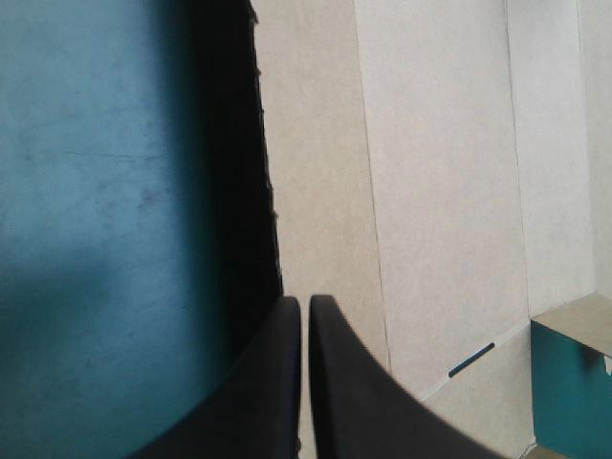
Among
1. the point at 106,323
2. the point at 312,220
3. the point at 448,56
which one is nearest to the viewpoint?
the point at 106,323

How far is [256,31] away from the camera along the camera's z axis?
0.214 meters

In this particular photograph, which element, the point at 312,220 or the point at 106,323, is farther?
the point at 312,220

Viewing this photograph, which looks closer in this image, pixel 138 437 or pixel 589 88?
pixel 138 437

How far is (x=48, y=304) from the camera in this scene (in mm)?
155

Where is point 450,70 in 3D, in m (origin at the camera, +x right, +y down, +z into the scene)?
(0.100, -0.091, 0.319)

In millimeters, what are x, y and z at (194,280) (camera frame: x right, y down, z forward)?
(-43, 30, 190)

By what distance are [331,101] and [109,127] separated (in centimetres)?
11.5

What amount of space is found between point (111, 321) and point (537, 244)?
13.68 inches

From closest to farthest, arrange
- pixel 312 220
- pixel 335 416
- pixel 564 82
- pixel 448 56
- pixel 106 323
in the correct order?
pixel 335 416, pixel 106 323, pixel 312 220, pixel 448 56, pixel 564 82

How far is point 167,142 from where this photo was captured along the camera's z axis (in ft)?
0.607

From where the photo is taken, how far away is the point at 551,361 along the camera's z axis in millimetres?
401

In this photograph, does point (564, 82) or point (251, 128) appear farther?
point (564, 82)

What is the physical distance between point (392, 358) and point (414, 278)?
0.158 ft

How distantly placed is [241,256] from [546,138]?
32.4 cm

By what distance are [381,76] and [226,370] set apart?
179mm

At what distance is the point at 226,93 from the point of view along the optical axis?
203 millimetres

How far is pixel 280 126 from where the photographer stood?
0.221m

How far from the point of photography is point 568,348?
16.57 inches

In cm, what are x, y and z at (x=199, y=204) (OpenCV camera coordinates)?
(-4.2, -0.1, 19.3)

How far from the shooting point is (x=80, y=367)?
0.528 ft

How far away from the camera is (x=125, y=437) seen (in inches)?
6.71
